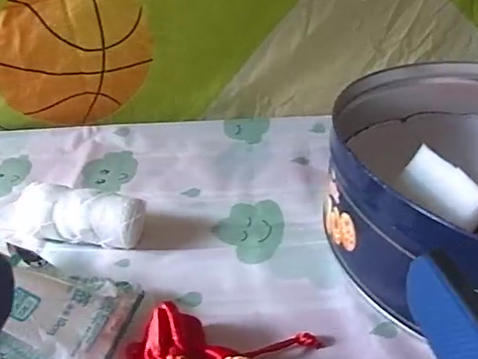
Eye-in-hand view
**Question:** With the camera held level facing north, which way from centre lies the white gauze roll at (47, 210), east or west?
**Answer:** west

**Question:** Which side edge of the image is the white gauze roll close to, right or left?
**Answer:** left

